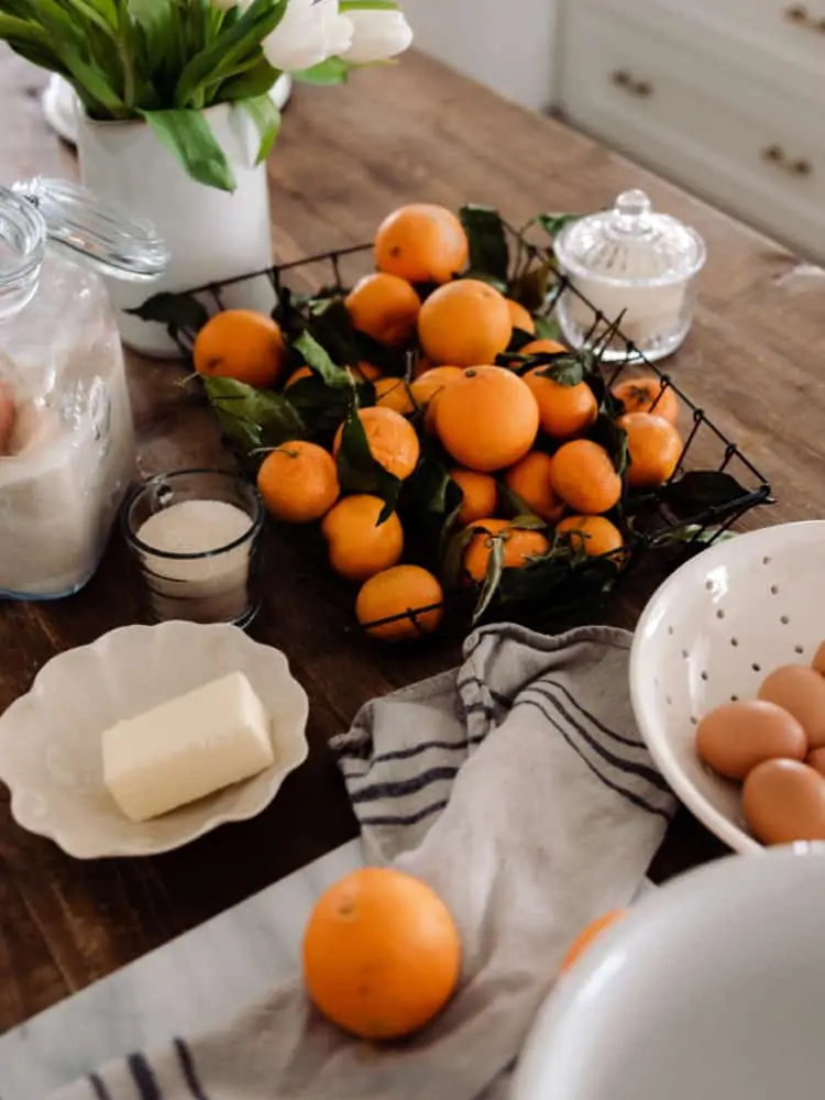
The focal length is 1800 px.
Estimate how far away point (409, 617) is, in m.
1.032
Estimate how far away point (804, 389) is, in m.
1.259
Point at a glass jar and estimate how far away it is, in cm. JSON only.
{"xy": [629, 278], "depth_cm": 126.0}
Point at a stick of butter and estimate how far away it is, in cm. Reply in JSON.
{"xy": [188, 747], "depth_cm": 93.8}
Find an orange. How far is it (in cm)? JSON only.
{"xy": [381, 953], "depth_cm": 85.0}
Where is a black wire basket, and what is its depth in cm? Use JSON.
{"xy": [567, 573], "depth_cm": 104.5}
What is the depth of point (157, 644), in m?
1.016
